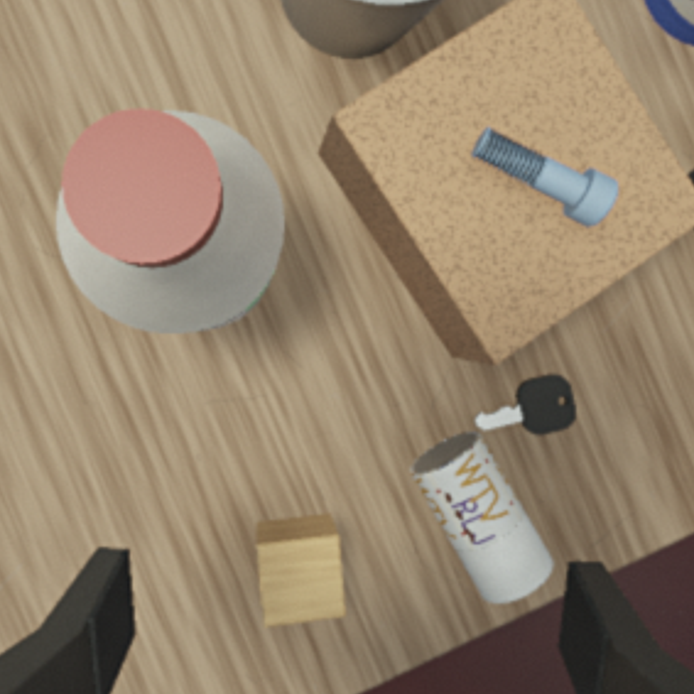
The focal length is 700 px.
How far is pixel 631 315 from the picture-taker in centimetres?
32.0

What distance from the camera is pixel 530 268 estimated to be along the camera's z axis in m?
0.252

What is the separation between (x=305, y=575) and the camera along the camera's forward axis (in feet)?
0.895

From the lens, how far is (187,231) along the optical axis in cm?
13.4

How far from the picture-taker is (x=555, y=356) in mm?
316

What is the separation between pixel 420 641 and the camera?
0.313 metres

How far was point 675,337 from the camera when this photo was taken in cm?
32.3

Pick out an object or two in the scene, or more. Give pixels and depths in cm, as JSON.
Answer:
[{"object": "key", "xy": [538, 408], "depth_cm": 31.3}, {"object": "bottle", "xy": [163, 214], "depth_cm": 13.3}, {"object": "box", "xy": [484, 219], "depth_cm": 24.9}, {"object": "battery", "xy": [481, 518], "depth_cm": 28.0}, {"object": "bolt", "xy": [550, 177], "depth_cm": 23.6}, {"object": "block", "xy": [300, 570], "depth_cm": 27.3}]

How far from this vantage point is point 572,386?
0.318 m
